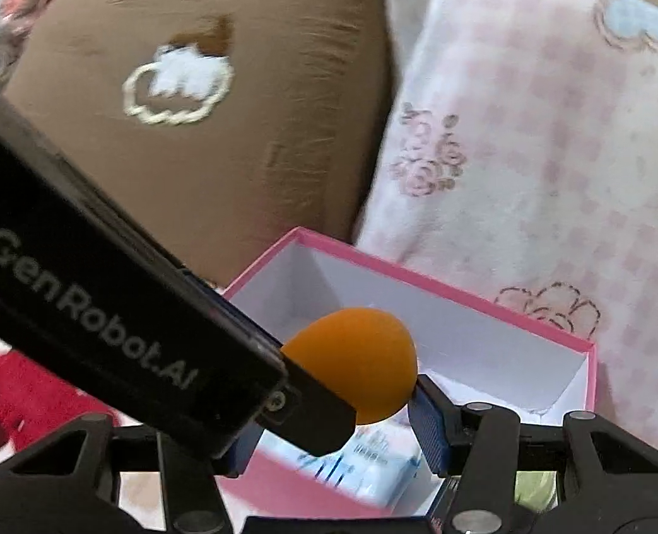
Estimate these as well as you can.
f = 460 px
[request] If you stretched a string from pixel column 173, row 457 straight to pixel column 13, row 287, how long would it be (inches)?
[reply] 1.7 inches
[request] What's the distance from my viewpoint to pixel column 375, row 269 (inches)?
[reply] 15.9 inches
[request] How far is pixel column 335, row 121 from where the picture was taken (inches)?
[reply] 15.8 inches
